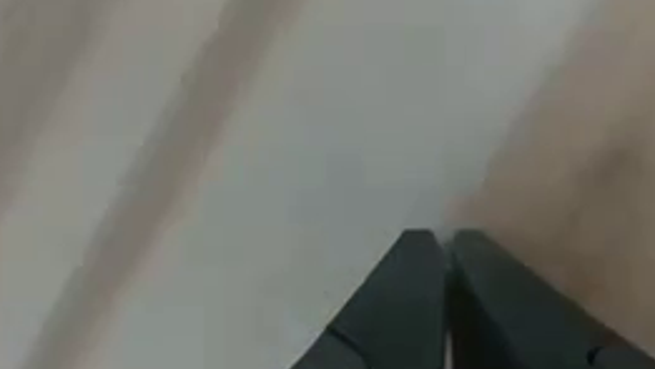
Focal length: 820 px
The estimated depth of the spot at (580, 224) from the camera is 4in.
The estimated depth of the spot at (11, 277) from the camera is 5in.
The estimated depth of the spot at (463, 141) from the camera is 4in.
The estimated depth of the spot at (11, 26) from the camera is 5in.
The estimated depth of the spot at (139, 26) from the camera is 5in.
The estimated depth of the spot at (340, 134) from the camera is 5in.
